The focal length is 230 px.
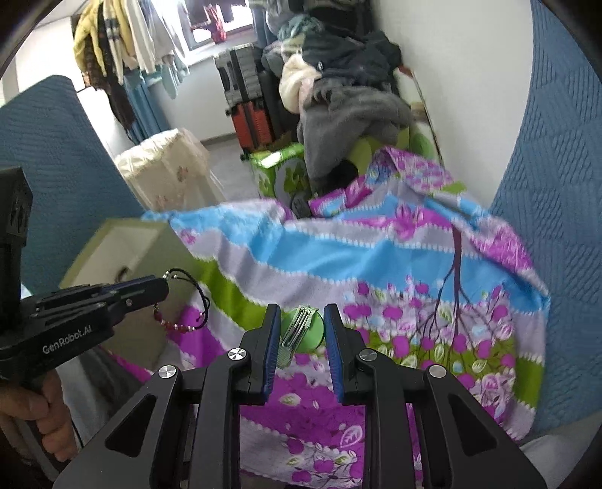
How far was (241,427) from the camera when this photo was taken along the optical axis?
0.592 ft

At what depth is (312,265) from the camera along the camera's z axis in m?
0.311

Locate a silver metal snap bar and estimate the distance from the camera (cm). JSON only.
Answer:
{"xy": [301, 331], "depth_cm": 11.3}

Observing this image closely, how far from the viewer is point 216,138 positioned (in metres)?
2.087

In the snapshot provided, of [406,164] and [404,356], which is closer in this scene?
[404,356]

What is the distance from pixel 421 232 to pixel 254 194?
42.97 inches

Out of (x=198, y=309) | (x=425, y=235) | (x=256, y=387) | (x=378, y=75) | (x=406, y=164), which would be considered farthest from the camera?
(x=378, y=75)

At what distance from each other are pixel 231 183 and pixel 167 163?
82.5cm

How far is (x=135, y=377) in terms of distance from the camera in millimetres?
244

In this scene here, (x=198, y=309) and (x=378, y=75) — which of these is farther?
(x=378, y=75)

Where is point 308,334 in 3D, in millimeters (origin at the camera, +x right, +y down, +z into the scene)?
(5, 43, 114)

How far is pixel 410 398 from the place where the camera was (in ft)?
0.199

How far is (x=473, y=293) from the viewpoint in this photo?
0.791 feet

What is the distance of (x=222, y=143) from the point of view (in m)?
2.064

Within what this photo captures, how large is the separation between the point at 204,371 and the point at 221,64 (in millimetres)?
1625

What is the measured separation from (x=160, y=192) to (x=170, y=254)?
43.6 centimetres

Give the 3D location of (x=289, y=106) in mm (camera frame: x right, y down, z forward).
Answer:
(-50, -738, 1015)

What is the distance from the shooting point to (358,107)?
458 millimetres
